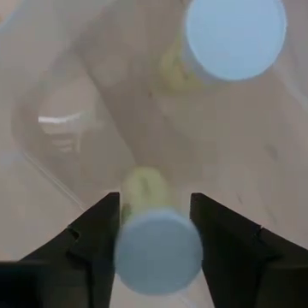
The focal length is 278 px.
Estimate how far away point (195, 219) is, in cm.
9.7
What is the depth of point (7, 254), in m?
0.151
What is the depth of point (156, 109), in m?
0.141
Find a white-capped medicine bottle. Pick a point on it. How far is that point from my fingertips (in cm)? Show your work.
Where the fingertips would meet: pixel (160, 203), depth ≈ 10.9 cm
White-capped medicine bottle: pixel (157, 251), depth ≈ 8.8 cm
Forward = object depth - fingertip depth = 8.8 - 10.9 = -2.1 cm
Right of the fingertips ≈ -0.3 cm
Down from the fingertips ≈ 1.2 cm
Distance = √(forward² + right² + down²) = √((-2.1)² + (-0.3)² + 1.2²) = 2.4 cm
